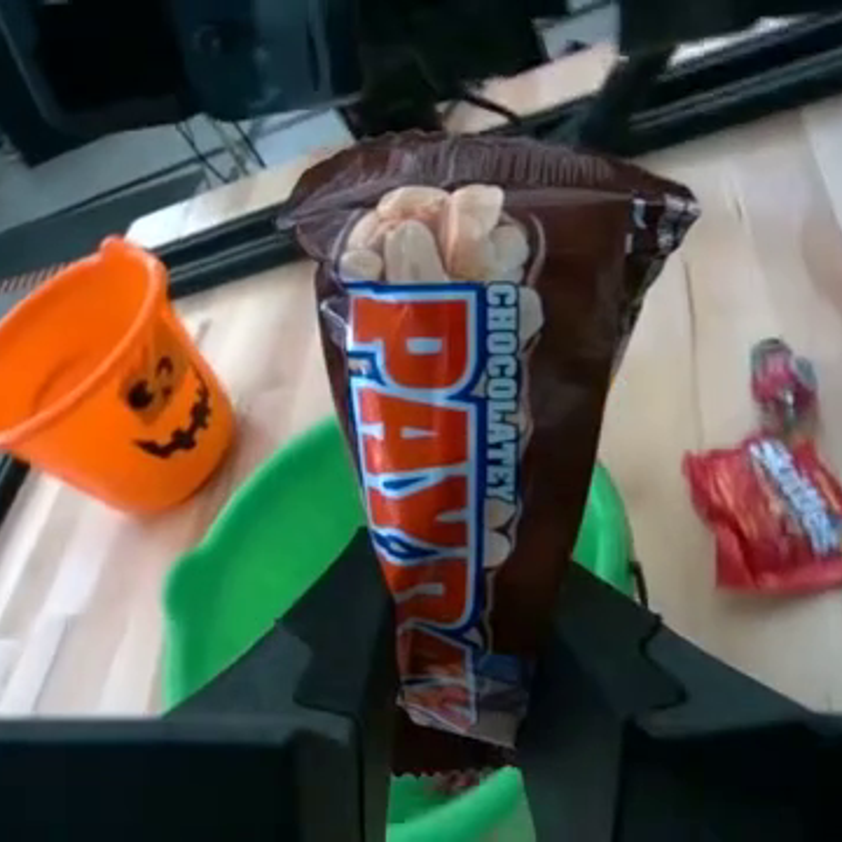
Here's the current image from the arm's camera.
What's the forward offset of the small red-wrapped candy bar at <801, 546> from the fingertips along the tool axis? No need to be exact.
About 7 in.
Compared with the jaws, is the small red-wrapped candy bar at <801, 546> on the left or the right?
Right.
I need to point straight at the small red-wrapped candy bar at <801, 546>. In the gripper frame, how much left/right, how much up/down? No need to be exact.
7 in to the right, 4 in down.
